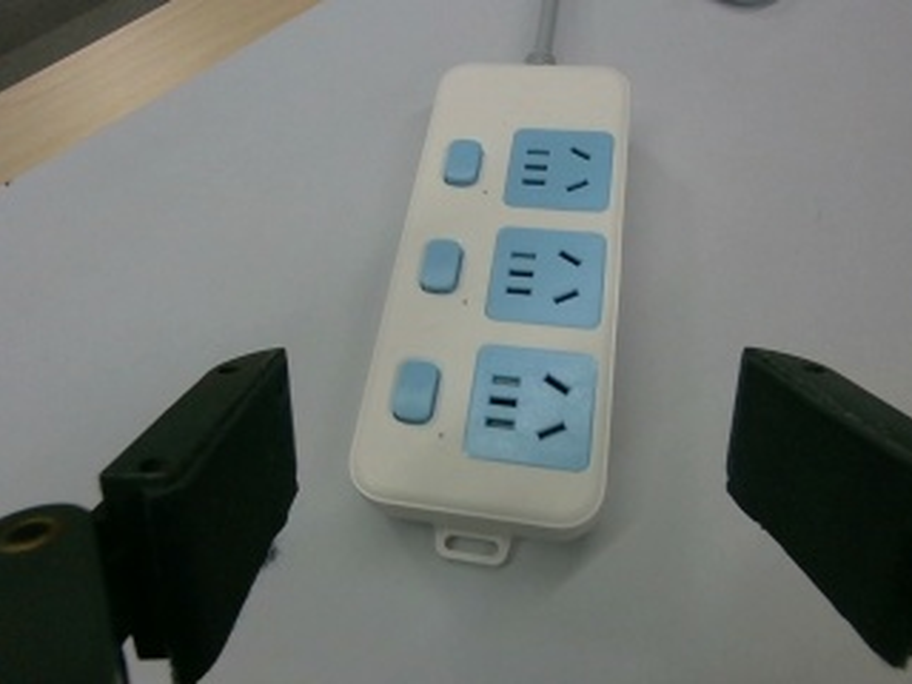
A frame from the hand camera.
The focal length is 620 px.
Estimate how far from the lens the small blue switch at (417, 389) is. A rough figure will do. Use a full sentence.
The small blue switch at (417, 389) sits 18 centimeters from the camera.
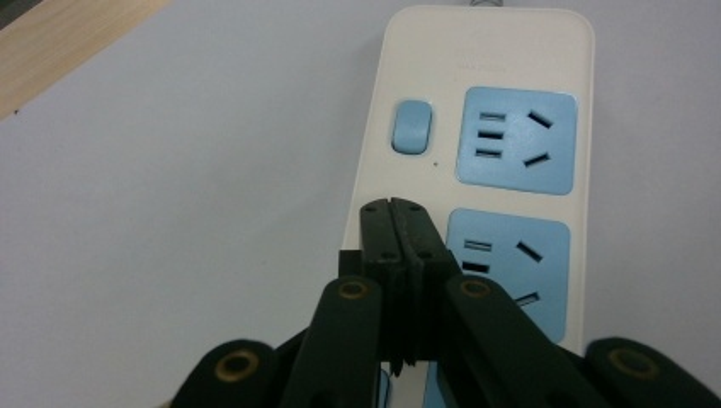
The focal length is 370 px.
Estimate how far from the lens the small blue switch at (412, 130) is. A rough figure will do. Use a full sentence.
The small blue switch at (412, 130) sits 12 centimeters from the camera.
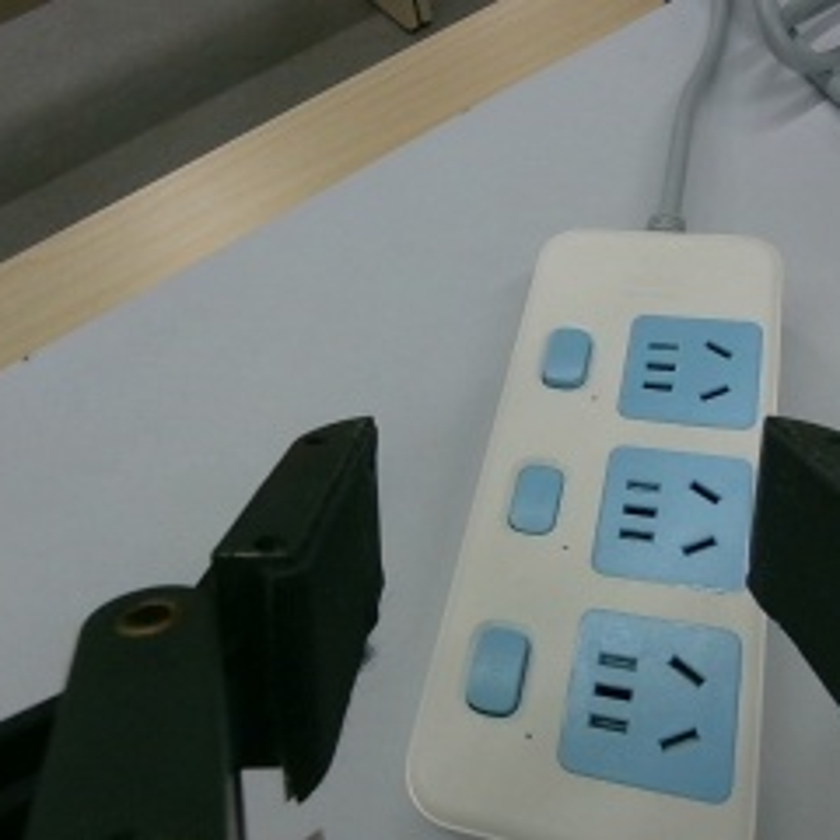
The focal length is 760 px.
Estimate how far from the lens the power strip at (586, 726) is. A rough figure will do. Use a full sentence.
The power strip at (586, 726) sits 16 centimeters from the camera.
